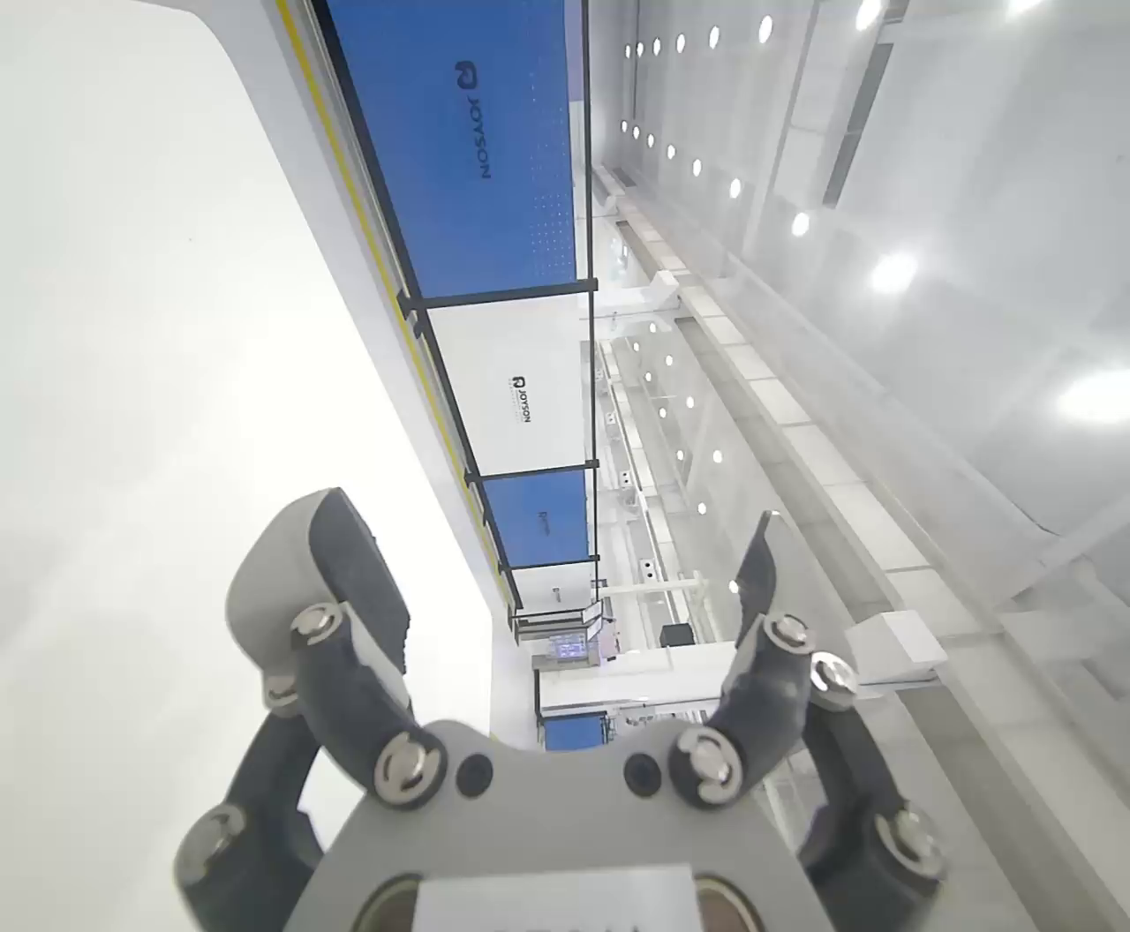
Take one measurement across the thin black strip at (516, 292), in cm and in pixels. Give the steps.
Real span ≈ 103.0 cm
Edge pixels: (407, 305), (597, 284)
Span in pixels = √((597 − 407)² + (305 − 284)²) = 191 px
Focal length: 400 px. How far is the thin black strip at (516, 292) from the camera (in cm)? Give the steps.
Depth = focal length × real span ÷ span in pixels = 400 × 103.0 ÷ 191 = 215.7 cm
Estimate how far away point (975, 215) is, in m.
3.383
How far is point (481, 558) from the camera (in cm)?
353.9
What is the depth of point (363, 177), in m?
1.763
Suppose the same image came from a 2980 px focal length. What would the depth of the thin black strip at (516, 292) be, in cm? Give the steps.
Depth = focal length × real span ÷ span in pixels = 2980 × 103.0 ÷ 191 = 1607.0 cm
